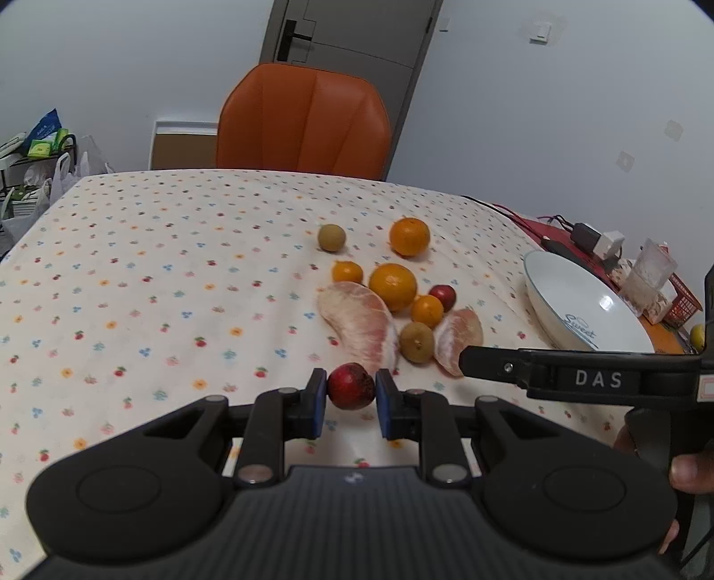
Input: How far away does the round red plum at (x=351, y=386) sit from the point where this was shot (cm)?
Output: 13.7
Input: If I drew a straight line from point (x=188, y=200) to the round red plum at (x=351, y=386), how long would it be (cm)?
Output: 31.4
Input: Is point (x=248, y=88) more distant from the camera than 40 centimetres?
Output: yes
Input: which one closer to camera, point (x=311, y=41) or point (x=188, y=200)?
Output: point (x=188, y=200)
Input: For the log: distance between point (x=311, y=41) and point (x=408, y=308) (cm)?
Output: 173.6
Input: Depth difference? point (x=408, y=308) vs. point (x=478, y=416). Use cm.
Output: 18.8
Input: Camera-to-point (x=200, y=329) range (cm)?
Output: 20.5
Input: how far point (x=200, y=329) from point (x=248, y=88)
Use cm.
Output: 82.2
